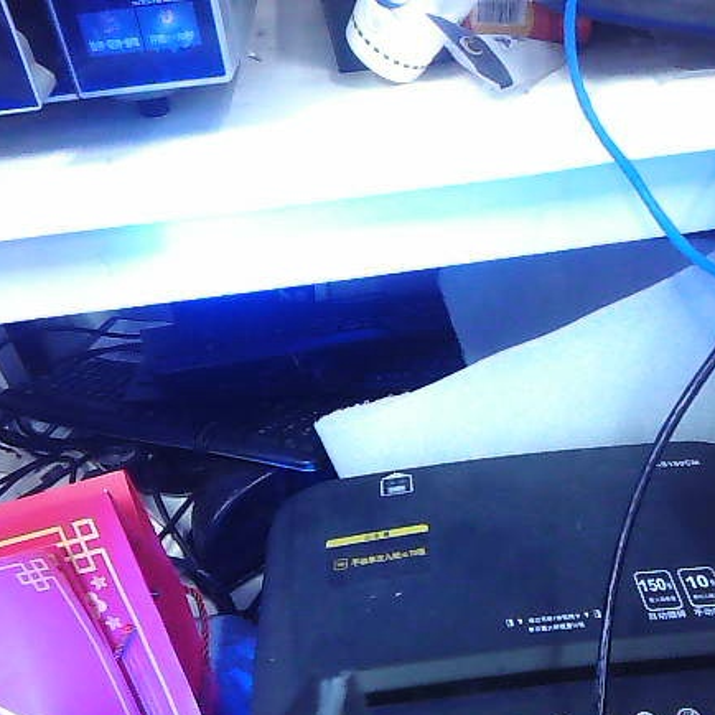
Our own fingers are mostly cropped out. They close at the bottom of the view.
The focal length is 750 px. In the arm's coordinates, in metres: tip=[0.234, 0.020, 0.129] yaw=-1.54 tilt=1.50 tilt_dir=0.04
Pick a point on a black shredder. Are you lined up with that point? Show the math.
Black shredder: pixel (554, 608)
Going straight down, the gripper lands: below the image
Offset right in the image ~ 0.061 m
Offset up in the image ~ 0.219 m
Image right, in the arm's axes = (cos(yaw), sin(yaw)) = (cos(-1.54), sin(-1.54)) = (0.031, -1.000)
Image up, in the arm's axes = (-sin(yaw), cos(yaw)) = (1.000, 0.031)
Move = offset right * image right + offset up * image up = 0.061 * (0.031, -1.000) + 0.219 * (1.000, 0.031) = (0.221, -0.054) m
Goal = tip + move = (0.234, 0.020) + (0.221, -0.054) = (0.455, -0.034) m
Length of the move = sqrt(0.221**2 + (-0.054)**2) = 0.228 m
Lined up (within 0.02 m)? 0.228 >= 0.02, so no
